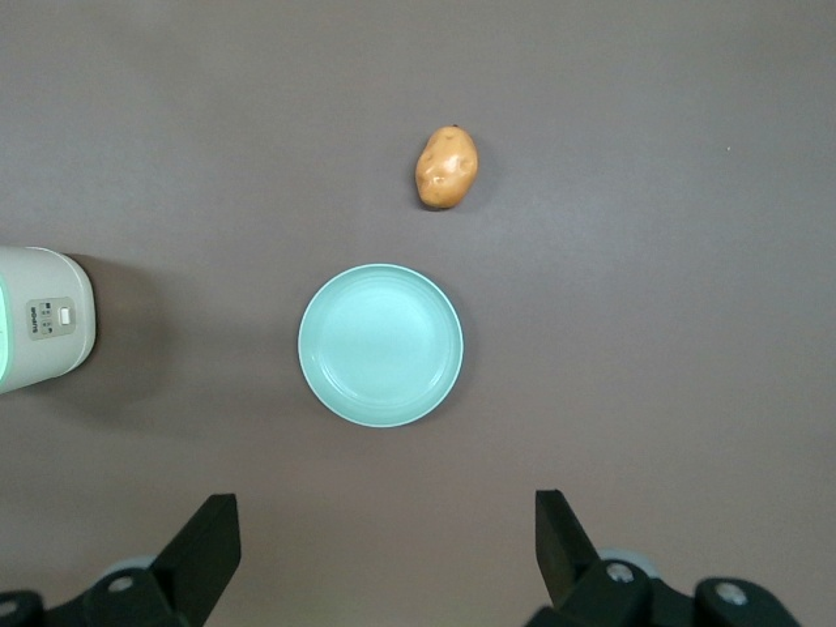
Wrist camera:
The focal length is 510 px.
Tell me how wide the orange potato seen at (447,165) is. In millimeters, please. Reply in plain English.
The orange potato seen at (447,165) is approximately 65 mm in width.
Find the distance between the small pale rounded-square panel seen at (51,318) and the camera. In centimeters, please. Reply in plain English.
In this image, the depth of the small pale rounded-square panel seen at (51,318) is roughly 54.1 cm.
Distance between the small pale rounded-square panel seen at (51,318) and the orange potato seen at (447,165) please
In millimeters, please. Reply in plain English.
The real-world distance between the small pale rounded-square panel seen at (51,318) and the orange potato seen at (447,165) is approximately 461 mm.
